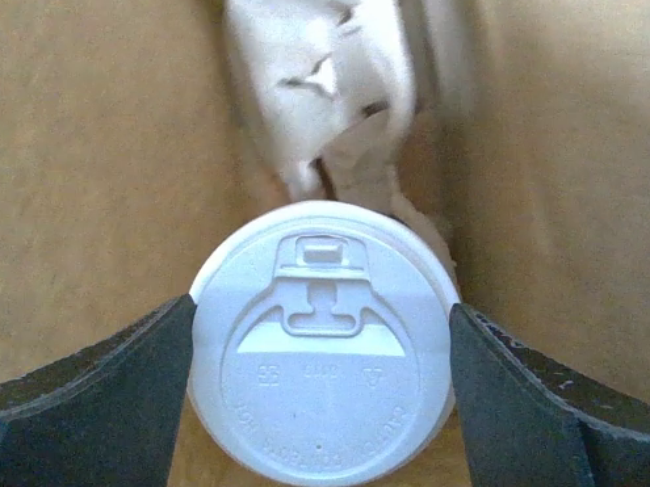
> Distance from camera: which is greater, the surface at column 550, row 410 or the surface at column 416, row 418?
The surface at column 416, row 418
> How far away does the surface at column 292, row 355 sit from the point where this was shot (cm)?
Roughly 14.6 cm
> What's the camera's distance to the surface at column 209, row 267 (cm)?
Roughly 14.3 cm
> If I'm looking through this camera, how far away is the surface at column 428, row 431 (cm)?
Roughly 15.0 cm
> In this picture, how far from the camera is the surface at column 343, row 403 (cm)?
Roughly 14.9 cm
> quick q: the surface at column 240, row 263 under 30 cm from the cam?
Yes
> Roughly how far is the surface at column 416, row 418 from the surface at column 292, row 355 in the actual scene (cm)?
Roughly 4.1 cm
